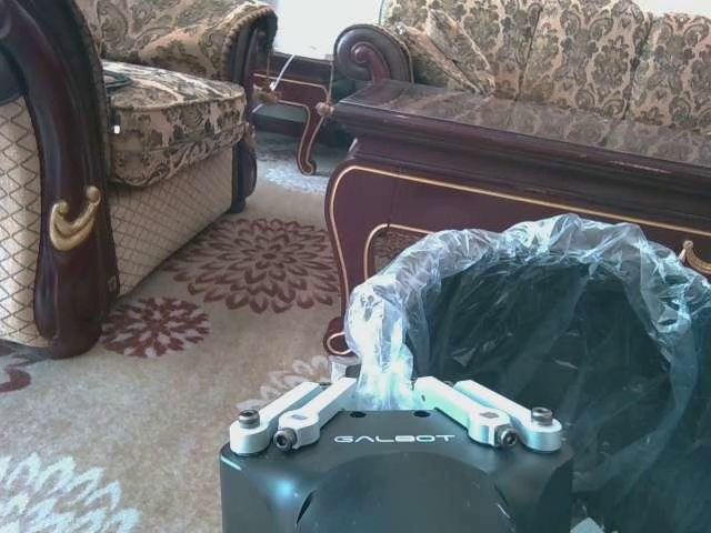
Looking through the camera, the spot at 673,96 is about 2.045 m away.
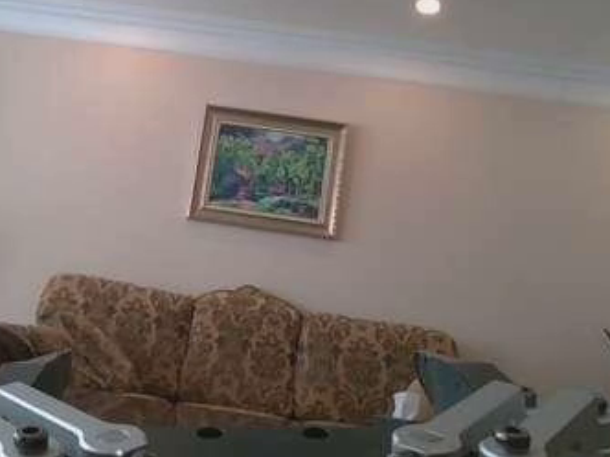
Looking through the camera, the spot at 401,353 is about 3.360 m away.
